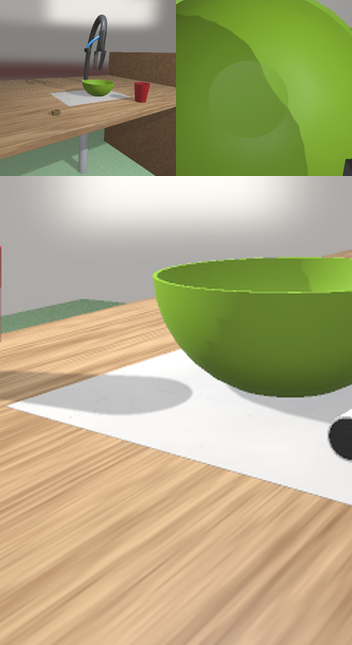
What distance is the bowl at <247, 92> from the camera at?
approximately 26.1 centimetres
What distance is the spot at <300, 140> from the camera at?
approximately 26.1 centimetres
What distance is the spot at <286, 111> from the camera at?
approximately 26.6 centimetres
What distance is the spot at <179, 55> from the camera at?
approximately 22.8 centimetres
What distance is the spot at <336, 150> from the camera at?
approximately 23.4 centimetres
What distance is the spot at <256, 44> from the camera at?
approximately 24.6 centimetres
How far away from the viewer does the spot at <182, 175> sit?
approximately 23.8 centimetres
